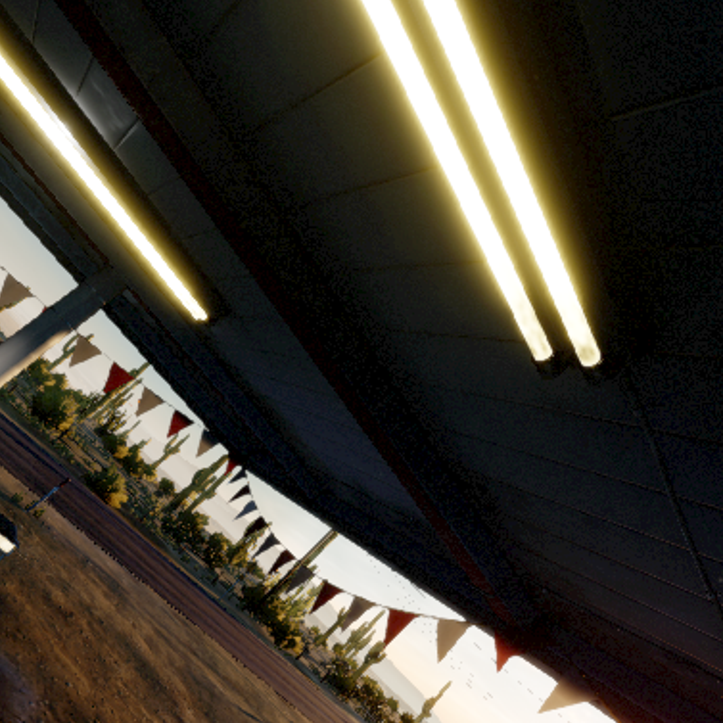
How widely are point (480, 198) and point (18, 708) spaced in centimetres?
815

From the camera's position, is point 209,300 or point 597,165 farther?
point 209,300

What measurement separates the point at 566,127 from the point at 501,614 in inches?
146

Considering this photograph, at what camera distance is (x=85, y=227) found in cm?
589

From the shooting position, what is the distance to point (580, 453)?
2.39 meters

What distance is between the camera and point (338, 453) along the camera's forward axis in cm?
546

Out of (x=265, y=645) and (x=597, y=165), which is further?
(x=265, y=645)

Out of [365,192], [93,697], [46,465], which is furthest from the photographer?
[46,465]

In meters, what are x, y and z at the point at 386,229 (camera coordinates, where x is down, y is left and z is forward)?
(-0.47, -0.10, 2.40)

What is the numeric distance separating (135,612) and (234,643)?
8077 millimetres

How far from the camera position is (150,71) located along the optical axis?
2680 millimetres

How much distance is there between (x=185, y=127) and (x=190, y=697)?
12.4 metres

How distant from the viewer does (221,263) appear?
420 centimetres

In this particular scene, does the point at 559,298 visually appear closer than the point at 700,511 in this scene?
Yes

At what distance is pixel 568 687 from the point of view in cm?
361

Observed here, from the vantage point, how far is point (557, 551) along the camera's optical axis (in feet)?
10.6

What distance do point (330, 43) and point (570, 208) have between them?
934 millimetres

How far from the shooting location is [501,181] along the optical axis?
1.61m

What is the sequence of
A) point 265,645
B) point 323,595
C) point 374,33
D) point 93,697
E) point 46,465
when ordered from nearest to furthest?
1. point 374,33
2. point 323,595
3. point 93,697
4. point 46,465
5. point 265,645

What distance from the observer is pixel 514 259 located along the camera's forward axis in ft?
5.77

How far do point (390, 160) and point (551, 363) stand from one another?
2.80 ft

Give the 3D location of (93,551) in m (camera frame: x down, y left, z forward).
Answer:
(4.94, 6.86, 15.34)

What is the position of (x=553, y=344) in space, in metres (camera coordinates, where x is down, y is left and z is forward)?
(-0.04, -0.58, 1.87)
